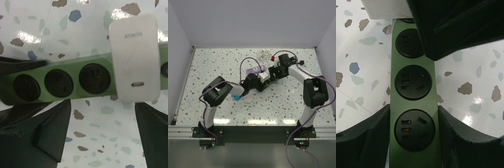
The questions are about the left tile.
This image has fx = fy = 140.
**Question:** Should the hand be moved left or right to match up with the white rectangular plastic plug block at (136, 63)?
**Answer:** From what I can see, right.

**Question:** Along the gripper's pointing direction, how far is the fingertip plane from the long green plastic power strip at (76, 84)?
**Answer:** That'd be 24 millimeters.

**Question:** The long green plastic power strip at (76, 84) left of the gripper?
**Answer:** yes

